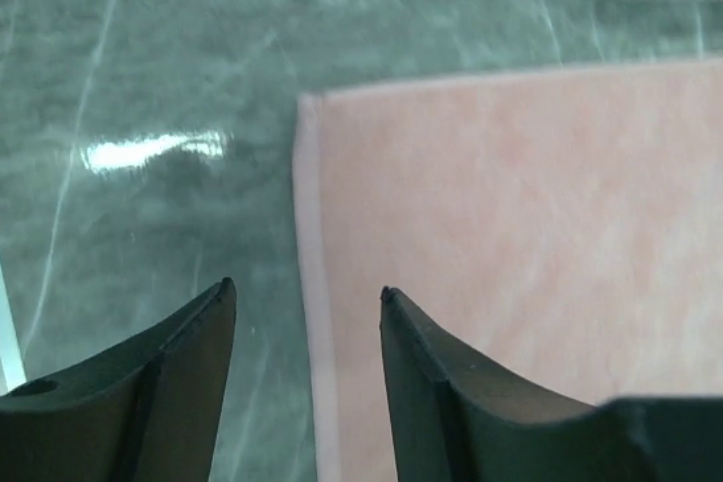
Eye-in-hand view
Identify whether the salmon-pink towel @ (562, 213) is left or right of the gripper in the image.
(A) left
(B) right
(B)
What distance along the pointing axis separates the jaws from the salmon-pink towel @ (562, 213)?
(A) 10.7 cm
(B) 15.8 cm
(B)
